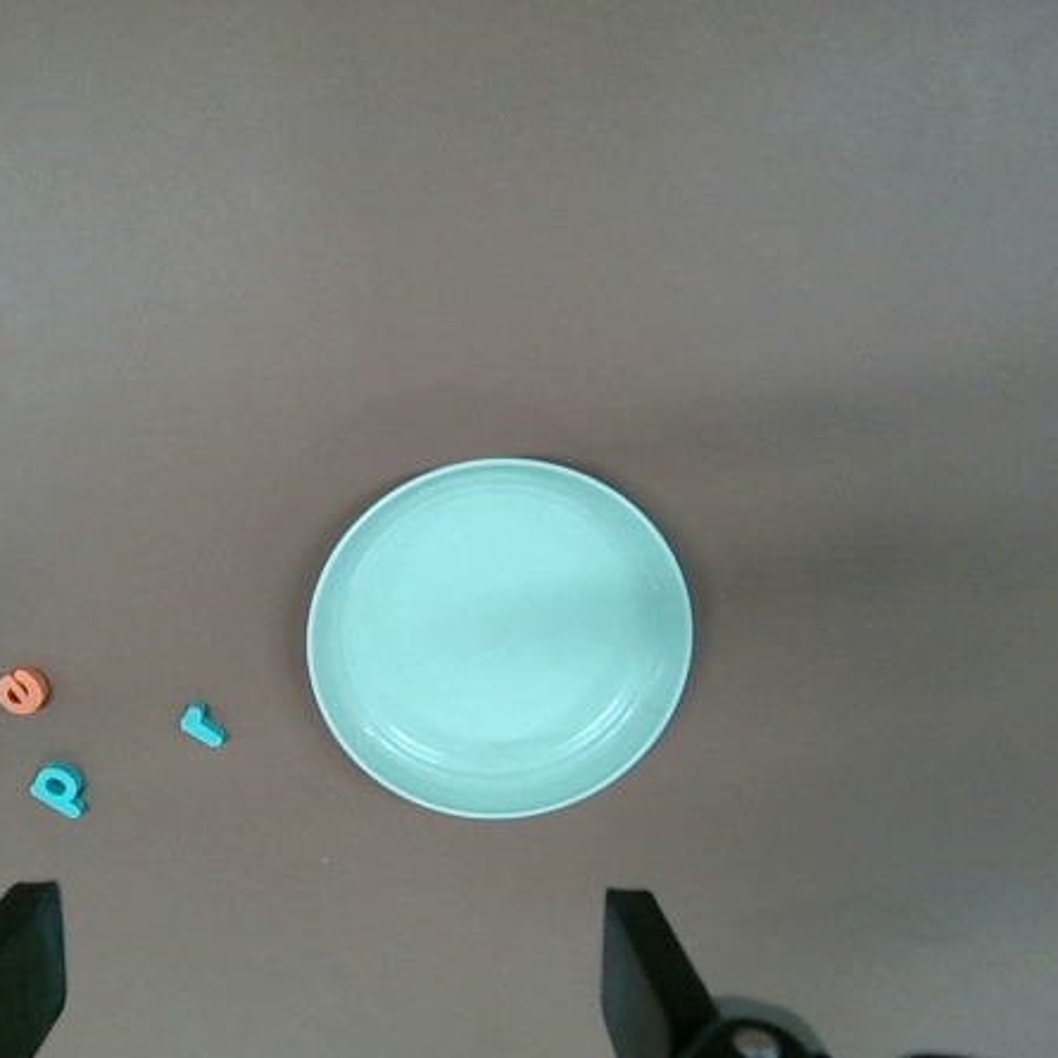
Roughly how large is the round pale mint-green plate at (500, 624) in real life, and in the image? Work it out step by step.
Physical size ~ 19.8 cm
Edge pixels: (307, 638), (690, 638)
Apparent size = 690 - 307 = 383 px
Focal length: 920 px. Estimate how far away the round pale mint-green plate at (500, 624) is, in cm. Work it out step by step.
Distance from the camera = focal length * physical size / apparent size = 920 * 19.8 / 383 = 47.6 cm
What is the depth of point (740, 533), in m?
0.48
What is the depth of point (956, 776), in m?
0.52
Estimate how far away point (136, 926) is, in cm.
55.9
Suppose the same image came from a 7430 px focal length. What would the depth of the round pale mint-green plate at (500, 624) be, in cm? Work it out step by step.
Distance from the camera = focal length * physical size / apparent size = 7430 * 19.8 / 383 = 384.1 cm
